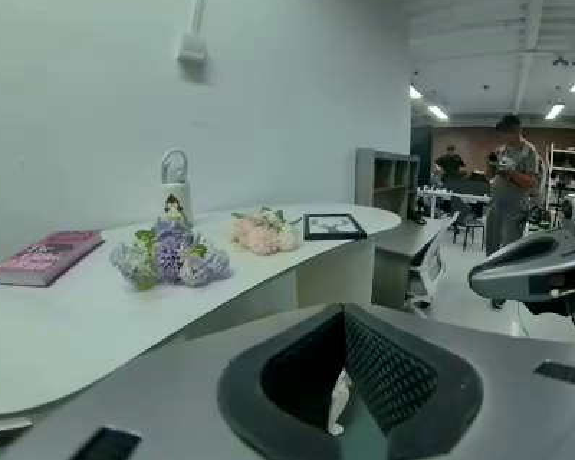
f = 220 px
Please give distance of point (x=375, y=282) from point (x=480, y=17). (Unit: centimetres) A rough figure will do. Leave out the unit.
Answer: 281
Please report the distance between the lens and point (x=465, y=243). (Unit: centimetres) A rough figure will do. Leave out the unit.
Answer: 262
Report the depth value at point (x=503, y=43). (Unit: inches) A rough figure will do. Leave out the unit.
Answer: 44
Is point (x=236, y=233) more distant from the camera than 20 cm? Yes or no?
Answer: Yes
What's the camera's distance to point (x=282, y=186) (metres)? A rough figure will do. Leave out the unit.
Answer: 0.98
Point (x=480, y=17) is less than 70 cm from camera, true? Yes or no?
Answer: No
